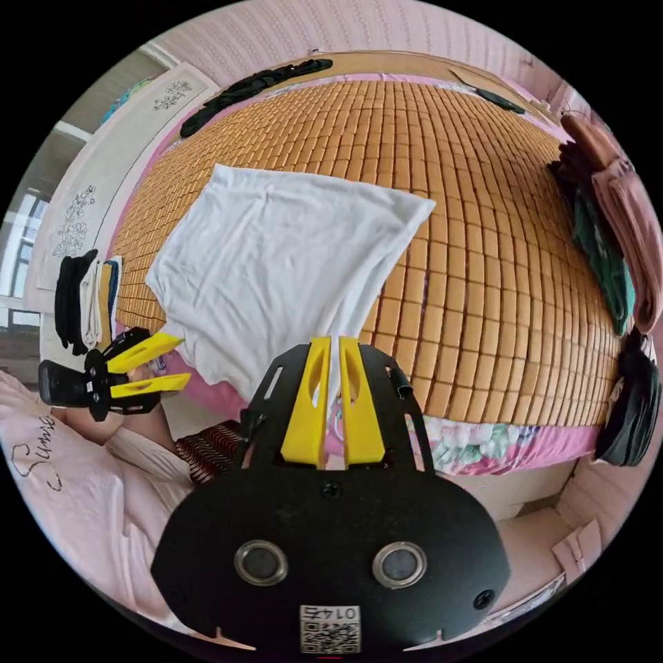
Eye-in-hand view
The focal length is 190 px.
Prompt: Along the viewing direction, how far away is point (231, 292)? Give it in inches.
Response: Approx. 9.5in.

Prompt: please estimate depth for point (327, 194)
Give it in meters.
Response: Approx. 0.218m.

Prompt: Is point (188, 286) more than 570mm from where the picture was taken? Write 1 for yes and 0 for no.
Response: 0

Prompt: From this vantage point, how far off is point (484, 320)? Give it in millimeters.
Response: Approx. 169mm.

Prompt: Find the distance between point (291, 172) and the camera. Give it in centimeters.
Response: Approx. 23.7cm.

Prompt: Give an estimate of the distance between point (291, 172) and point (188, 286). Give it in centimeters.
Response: Approx. 25.2cm.

